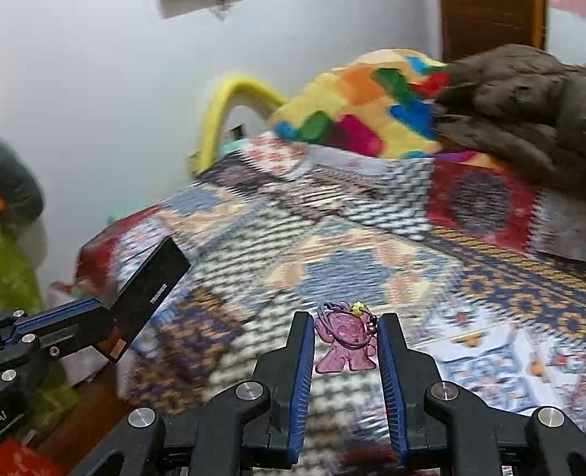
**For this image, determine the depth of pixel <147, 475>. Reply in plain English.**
The camera is separated from pixel <147, 475> by 56 millimetres.

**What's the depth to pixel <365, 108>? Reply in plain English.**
In camera coordinates, pixel <365, 108> has a depth of 800 millimetres.

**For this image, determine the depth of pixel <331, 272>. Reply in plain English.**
The camera sees pixel <331, 272> at a depth of 495 millimetres.

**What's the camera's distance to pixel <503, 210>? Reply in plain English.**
From the lens, pixel <503, 210> is about 509 millimetres away.

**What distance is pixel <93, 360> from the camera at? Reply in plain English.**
Pixel <93, 360> has a depth from the camera of 969 millimetres.

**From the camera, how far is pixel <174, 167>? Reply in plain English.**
The camera is separated from pixel <174, 167> by 1380 millimetres.

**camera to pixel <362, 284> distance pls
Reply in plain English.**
As far as I can tell, pixel <362, 284> is 465 millimetres from the camera.

